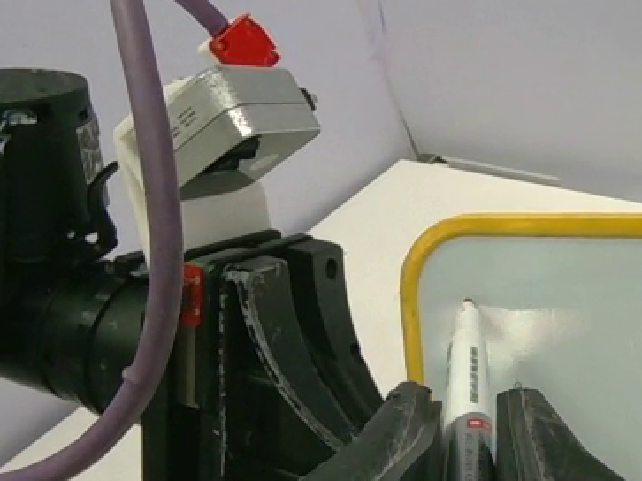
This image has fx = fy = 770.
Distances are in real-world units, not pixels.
Prompt: How much distance lies between pixel x=71, y=64 and pixel x=485, y=303, point to point? Roughly is fine. Tell me briefly.
Response: roughly 58 cm

Prompt: What depth does the camera see pixel x=453, y=255 at? Roughly is fine. Tell me briefly.
Response: Pixel x=453, y=255 sits about 23 cm away.

Prompt: What depth would a depth sensor at the camera report for pixel x=485, y=303? Roughly is fine. Tell me briefly.
Response: It's about 22 cm away.

Prompt: Is pixel x=588, y=105 farther from the camera than pixel x=478, y=98?
Response: no

Prompt: Tell me the distance from the camera to pixel x=78, y=61. Roughly is fine. Tell me briefly.
Response: Approximately 72 cm.

Prompt: Say the depth of pixel x=71, y=64. Roughly is fine. Tell me briefly.
Response: About 71 cm.

Prompt: Pixel x=64, y=418 closer than 100 cm to the lens?
Response: yes

